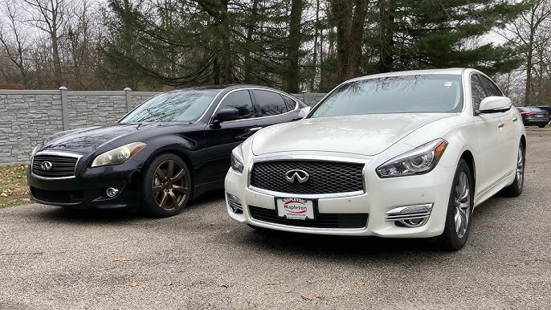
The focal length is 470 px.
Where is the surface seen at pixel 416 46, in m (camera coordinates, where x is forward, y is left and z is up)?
(17.56, -5.31, 4.07)

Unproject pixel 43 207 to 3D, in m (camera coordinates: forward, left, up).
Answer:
(5.98, 2.97, -0.67)

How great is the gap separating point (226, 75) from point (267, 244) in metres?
13.8

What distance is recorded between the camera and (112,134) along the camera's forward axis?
5164mm

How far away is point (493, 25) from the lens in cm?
1677

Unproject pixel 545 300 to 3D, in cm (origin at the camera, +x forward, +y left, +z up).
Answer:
(280, -163, -88)

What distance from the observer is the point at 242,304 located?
2855 millimetres

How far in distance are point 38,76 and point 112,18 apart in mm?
16921

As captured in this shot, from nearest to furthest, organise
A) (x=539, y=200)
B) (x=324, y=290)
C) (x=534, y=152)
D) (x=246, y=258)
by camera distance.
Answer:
(x=324, y=290) < (x=246, y=258) < (x=539, y=200) < (x=534, y=152)

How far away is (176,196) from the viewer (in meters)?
5.34

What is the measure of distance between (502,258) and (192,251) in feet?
8.11

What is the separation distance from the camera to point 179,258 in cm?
376

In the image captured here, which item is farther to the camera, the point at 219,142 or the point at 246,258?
the point at 219,142

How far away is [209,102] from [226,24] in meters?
10.9

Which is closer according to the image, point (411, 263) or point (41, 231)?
point (411, 263)

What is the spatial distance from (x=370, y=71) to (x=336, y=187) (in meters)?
17.6

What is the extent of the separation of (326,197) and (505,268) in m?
1.38

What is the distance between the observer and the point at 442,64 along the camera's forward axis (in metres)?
18.3

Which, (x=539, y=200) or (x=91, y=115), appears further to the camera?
(x=91, y=115)

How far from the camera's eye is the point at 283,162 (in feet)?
12.0

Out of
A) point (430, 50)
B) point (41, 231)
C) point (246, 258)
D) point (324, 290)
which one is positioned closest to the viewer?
point (324, 290)

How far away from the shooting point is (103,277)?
3354mm

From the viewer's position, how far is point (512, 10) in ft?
56.7
